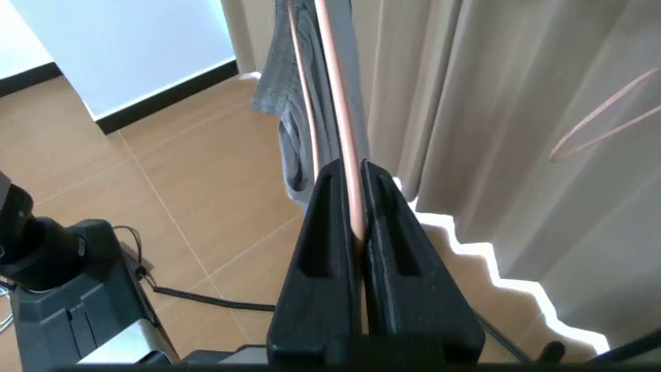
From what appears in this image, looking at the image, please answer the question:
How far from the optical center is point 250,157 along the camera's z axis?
149.6 centimetres

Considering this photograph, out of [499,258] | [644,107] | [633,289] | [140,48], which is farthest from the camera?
[140,48]

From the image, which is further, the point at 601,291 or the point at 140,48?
the point at 140,48

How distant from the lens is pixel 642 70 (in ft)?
1.861

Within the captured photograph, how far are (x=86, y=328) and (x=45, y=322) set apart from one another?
5.6 centimetres

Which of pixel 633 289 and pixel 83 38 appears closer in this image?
pixel 633 289

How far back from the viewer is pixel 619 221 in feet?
2.462

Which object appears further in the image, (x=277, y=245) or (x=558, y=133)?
(x=277, y=245)

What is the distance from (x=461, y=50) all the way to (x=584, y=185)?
41.9 centimetres

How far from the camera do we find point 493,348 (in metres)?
0.951

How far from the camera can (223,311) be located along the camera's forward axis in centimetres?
111.0

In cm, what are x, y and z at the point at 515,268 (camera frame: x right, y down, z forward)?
(59.7, 25.4, 106.6)

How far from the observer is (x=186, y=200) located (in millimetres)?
1396

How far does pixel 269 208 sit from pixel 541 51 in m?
1.008

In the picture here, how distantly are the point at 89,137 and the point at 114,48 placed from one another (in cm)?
48.8

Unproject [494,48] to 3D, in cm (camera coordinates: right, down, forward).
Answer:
(35.0, -29.9, 70.6)

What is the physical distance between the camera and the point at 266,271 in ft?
3.868

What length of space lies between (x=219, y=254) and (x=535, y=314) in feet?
3.464

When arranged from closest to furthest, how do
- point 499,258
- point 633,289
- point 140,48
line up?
point 633,289
point 499,258
point 140,48

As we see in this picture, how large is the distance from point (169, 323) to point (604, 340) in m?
1.310

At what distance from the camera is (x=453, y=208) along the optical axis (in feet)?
3.779

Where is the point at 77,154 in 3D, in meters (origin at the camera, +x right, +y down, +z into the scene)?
(-1.235, -0.169, 1.625)

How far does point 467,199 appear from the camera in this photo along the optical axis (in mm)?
1069
